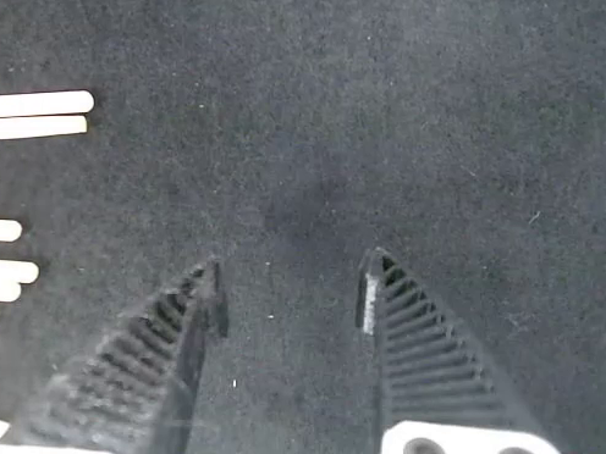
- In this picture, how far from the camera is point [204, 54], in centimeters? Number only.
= 15.6
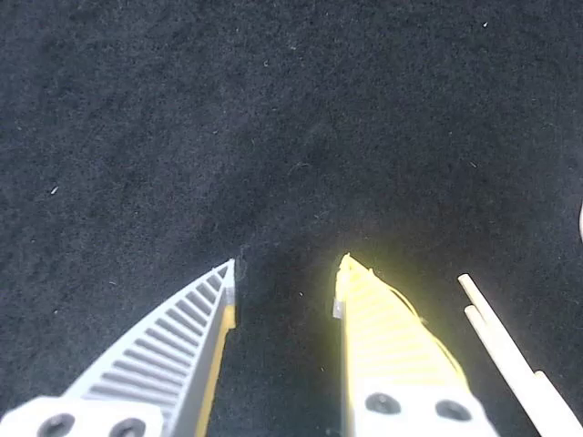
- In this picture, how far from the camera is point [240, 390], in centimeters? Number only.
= 15.2
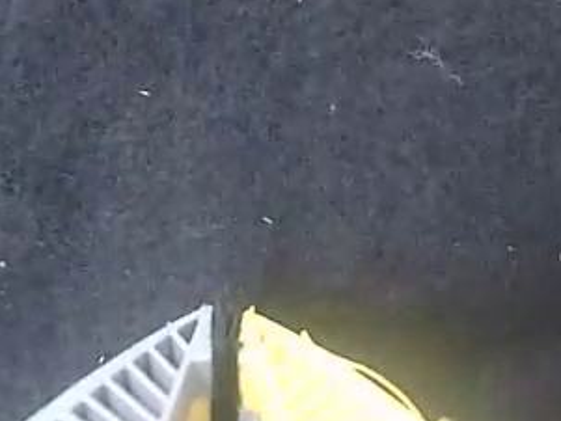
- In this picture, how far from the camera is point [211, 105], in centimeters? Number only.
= 13.5
